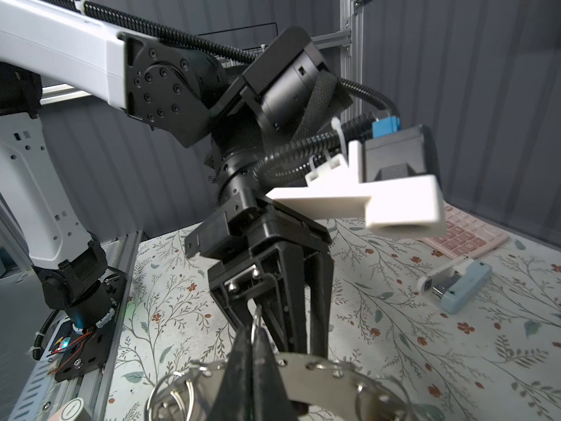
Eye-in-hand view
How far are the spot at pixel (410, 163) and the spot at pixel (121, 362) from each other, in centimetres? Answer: 43.7 centimetres
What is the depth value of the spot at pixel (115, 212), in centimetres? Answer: 62.7 centimetres
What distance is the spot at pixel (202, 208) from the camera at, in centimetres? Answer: 72.9 centimetres
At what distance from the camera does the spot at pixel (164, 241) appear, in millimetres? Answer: 597 millimetres
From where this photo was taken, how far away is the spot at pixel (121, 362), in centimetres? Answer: 33.3 centimetres
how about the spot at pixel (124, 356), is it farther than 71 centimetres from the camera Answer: No
